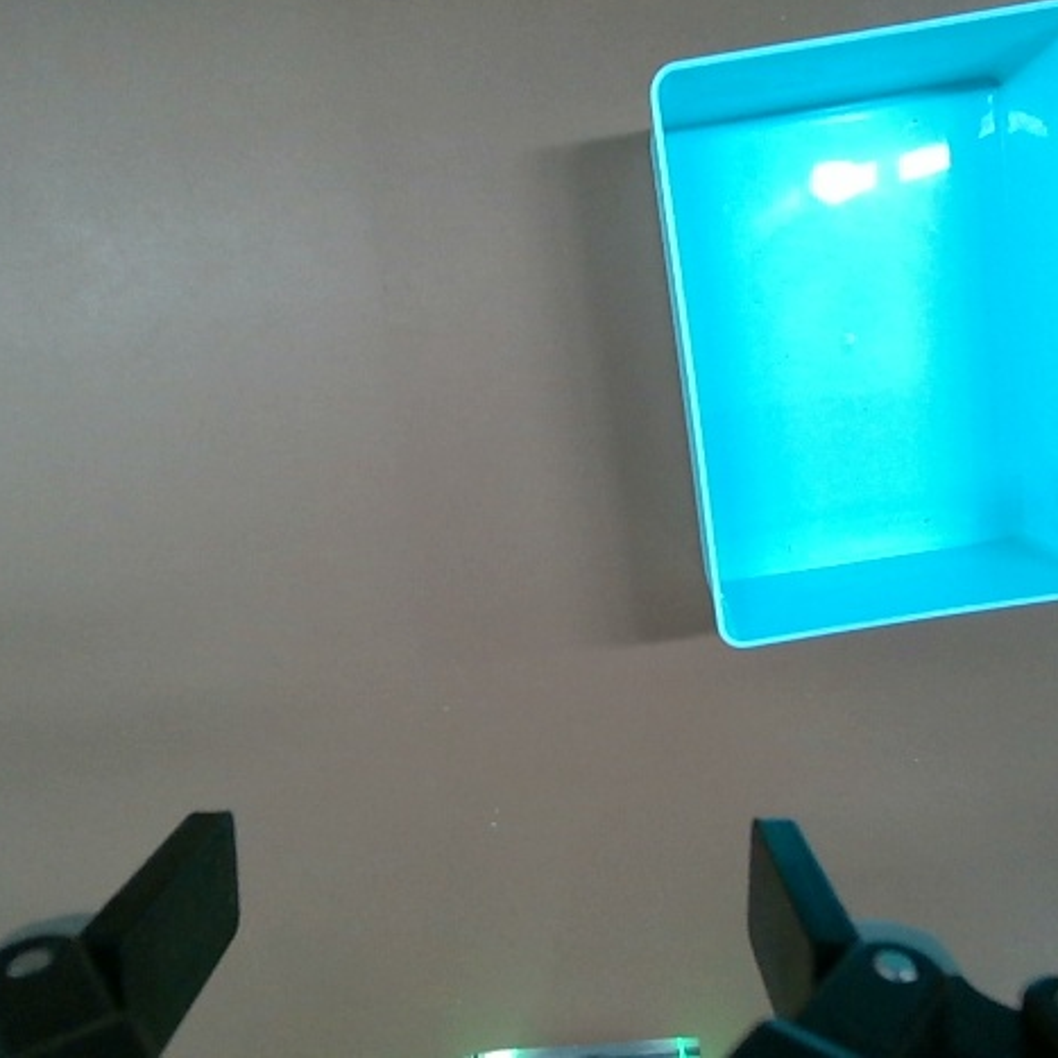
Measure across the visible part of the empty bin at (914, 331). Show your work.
True size: about 33.0 cm
Opposite edges: (877, 30), (950, 614)
Size in the image = sqrt((950 - 877)^2 + (614 - 30)^2) = 589 px
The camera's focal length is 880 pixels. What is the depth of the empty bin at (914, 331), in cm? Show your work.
Distance = focal length * true size / size in the image = 880 * 33.0 / 589 = 49.3 cm
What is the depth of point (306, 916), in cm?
65.8
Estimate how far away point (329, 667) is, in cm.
61.8
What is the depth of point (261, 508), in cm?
59.5
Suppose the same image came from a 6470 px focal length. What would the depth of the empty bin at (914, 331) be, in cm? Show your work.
Distance = focal length * true size / size in the image = 6470 * 33.0 / 589 = 362.5 cm
